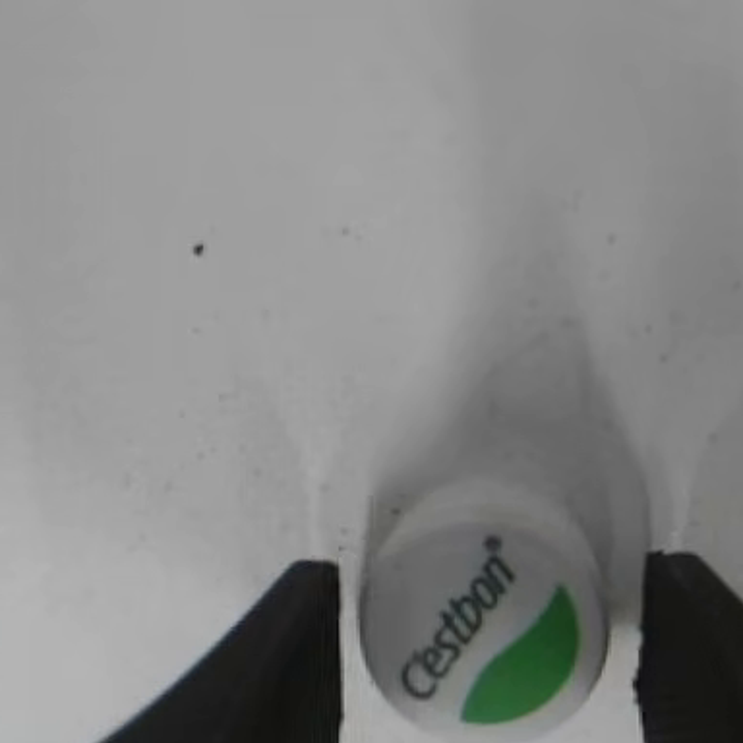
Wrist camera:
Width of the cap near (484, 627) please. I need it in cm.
That'd be about 2.9 cm.
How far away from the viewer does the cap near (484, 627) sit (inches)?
It's about 4.4 in away.
